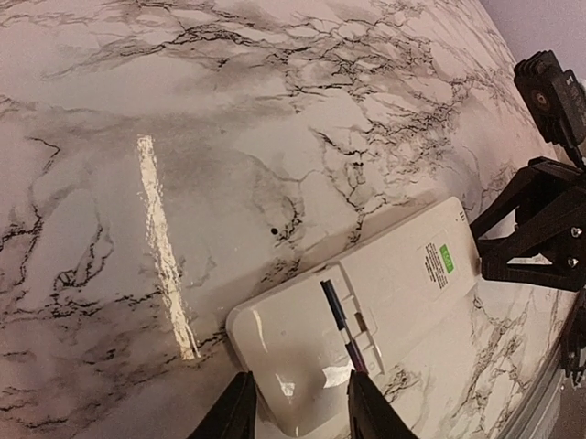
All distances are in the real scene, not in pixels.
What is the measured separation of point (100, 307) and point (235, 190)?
0.068 metres

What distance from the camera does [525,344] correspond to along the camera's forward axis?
22.3 centimetres

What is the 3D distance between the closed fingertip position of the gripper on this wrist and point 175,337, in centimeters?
4.6

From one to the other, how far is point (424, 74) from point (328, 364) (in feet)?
0.751

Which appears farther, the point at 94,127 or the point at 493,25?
the point at 493,25

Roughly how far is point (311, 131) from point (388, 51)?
0.119 meters

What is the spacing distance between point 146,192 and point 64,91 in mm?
58

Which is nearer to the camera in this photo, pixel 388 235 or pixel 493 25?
pixel 388 235

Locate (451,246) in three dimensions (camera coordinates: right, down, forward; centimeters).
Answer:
(8.3, 1.1, 15.3)

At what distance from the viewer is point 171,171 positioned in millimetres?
109

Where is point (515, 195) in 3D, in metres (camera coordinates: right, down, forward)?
(0.140, -0.020, 0.165)

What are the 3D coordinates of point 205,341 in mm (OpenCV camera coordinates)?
(-33, 41, 102)

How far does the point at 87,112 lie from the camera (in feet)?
0.314

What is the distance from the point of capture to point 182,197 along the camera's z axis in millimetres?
109

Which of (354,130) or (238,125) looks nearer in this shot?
(238,125)

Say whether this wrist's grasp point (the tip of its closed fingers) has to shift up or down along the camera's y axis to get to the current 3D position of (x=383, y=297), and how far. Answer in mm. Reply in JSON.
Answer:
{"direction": "up", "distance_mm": 23}

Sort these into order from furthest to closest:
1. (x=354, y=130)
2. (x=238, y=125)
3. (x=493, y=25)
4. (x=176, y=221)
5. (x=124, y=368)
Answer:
(x=493, y=25) → (x=354, y=130) → (x=238, y=125) → (x=176, y=221) → (x=124, y=368)

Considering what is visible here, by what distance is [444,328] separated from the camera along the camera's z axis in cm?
16.5

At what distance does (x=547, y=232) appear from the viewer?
137 millimetres

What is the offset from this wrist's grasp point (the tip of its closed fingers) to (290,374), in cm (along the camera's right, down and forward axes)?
(-0.4, -0.1, 0.6)

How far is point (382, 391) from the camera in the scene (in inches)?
5.28

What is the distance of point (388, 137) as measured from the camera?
0.174m

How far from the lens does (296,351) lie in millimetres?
102

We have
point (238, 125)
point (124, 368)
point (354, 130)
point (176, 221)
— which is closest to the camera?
point (124, 368)

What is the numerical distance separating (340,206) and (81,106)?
122mm

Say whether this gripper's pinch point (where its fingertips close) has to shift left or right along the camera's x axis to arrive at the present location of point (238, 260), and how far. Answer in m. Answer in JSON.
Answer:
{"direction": "left", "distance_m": 0.024}
